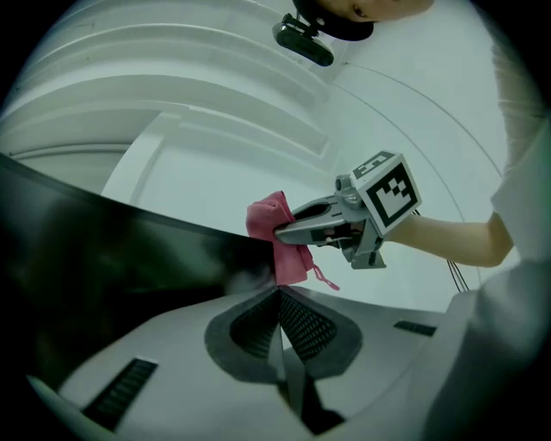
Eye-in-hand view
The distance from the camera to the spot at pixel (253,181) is 0.455 metres.
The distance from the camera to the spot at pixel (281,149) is 0.655 metres.
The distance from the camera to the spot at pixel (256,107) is 0.557 metres.
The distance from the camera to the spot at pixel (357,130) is 0.653 metres.
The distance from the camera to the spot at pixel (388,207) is 0.113 metres.
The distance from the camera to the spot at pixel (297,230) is 0.169 metres.
